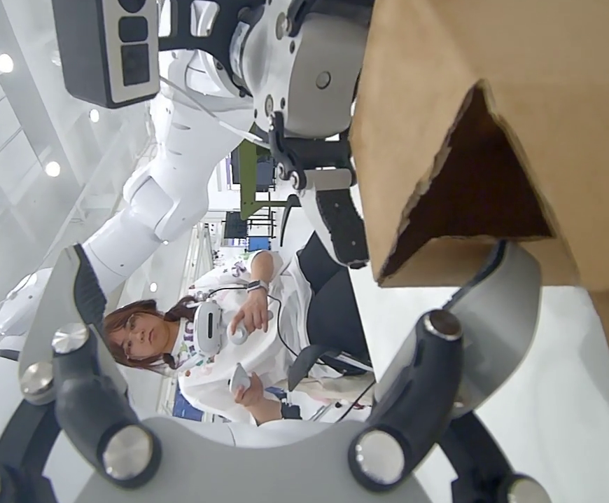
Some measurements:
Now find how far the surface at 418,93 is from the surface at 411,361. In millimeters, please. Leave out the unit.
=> 62
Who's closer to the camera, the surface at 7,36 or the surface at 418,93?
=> surface at 418,93
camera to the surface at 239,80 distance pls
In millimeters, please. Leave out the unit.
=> 198
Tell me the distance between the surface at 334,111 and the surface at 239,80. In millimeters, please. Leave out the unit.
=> 78
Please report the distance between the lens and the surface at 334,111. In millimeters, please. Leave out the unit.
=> 160
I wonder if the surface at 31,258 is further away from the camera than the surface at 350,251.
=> Yes
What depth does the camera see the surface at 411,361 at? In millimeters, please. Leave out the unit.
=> 74
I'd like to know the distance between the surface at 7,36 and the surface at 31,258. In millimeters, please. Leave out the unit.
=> 2927
